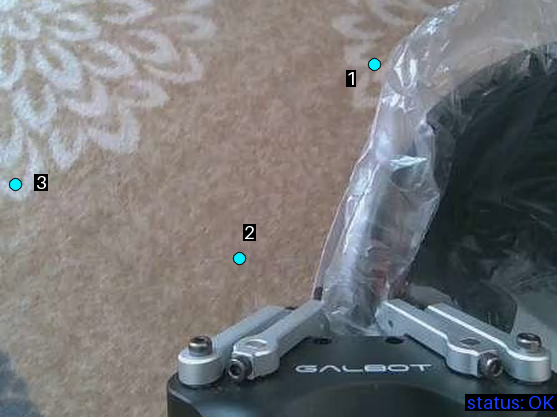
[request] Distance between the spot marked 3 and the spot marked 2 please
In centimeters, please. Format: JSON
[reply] {"value_cm": 21.3}
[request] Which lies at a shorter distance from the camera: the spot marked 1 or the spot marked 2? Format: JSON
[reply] {"value": "spot marked 2"}
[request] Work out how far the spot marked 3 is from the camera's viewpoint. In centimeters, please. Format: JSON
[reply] {"value_cm": 46.0}
